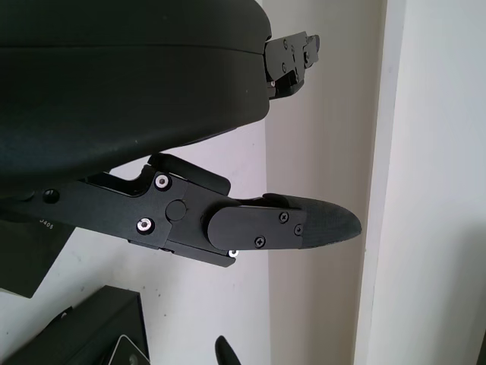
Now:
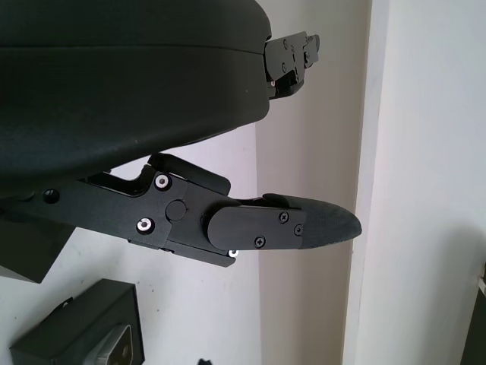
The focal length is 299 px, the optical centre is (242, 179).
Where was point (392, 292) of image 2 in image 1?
[405, 292]
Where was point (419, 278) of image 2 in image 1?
[435, 278]
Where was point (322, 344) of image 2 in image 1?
[331, 345]
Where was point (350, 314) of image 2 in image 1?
[362, 315]
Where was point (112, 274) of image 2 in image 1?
[115, 280]
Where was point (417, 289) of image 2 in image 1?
[432, 289]
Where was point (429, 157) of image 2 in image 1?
[448, 151]
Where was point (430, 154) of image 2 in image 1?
[450, 149]
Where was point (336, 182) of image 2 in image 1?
[349, 178]
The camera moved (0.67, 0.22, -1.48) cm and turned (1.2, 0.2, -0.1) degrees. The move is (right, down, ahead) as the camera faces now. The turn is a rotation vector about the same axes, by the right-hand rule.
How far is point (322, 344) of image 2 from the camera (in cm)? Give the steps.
Same point in image 1: (331, 345)
Lens distortion: small
With the camera's turn undone = (331, 345) rotated by (-1.2, -0.2, 0.1) degrees = (331, 353)
Shift in x = 331 − 322 = 9 px, too small to triangulate
Depth by eye ≈ 38.0 cm
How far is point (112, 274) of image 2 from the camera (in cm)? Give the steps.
Same point in image 1: (115, 280)
Lens distortion: small
With the camera's turn undone = (115, 280) rotated by (-1.2, -0.2, 0.1) degrees = (113, 287)
Shift in y = 287 − 274 = 13 px
Pixels from centre = 287 − 179 = 108 px
Depth = (focal length × move down − pixels from centre × move ahead) / shift = (299 × 0.22 − 108 × (-1.48)) / 13 = (65.78 − (-159.84)) / 13 = 225.62 / 13 = 17.4 cm
